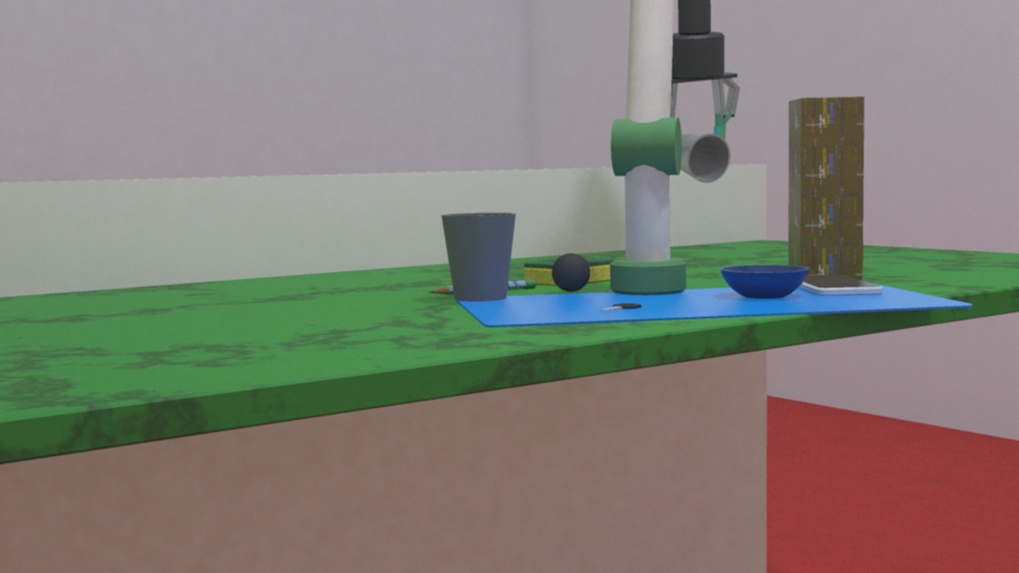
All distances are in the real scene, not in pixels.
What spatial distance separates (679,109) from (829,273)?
3.120 m

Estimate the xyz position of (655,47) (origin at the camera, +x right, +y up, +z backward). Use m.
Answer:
(0.157, 0.257, -1.324)

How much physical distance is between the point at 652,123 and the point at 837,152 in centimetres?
26.5

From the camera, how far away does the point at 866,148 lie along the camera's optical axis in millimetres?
3861

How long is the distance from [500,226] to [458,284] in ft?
0.250

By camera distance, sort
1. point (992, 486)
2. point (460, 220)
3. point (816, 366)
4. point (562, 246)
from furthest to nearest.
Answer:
point (816, 366) > point (992, 486) > point (562, 246) > point (460, 220)

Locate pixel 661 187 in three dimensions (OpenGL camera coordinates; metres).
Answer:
(0.163, 0.105, -1.313)

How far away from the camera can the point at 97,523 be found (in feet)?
5.025

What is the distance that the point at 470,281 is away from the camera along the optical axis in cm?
127.7

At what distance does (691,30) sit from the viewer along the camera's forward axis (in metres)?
1.707

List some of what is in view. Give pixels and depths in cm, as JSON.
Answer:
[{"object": "box", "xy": [826, 185], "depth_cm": 143.9}, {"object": "bowl", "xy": [764, 280], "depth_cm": 122.9}]

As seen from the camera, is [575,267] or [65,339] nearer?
[65,339]

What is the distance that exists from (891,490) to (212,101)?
2643 millimetres

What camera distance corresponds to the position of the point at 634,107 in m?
1.319

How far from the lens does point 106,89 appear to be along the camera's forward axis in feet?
13.483

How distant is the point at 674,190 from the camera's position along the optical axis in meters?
2.053

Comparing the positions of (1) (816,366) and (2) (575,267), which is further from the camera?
(1) (816,366)

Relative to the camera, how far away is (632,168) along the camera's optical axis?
4.309 ft
